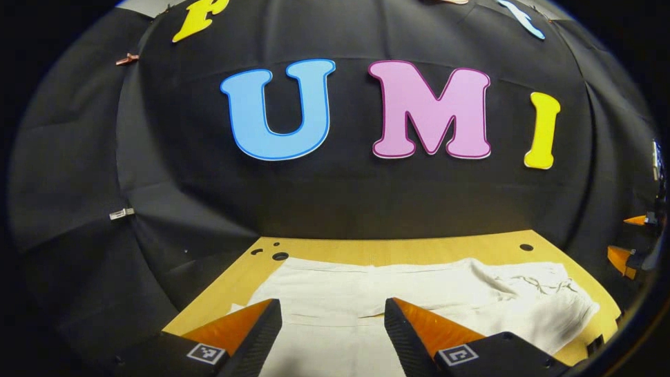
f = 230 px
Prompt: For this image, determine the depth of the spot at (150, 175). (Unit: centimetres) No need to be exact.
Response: 63 cm

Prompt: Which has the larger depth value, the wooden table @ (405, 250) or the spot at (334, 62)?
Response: the wooden table @ (405, 250)

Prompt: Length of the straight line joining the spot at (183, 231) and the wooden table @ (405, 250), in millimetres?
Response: 830 mm

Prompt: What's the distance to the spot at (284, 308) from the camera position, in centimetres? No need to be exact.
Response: 42 cm

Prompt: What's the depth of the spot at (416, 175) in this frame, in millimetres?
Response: 592 mm

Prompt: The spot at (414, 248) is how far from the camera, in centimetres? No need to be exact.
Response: 65 cm

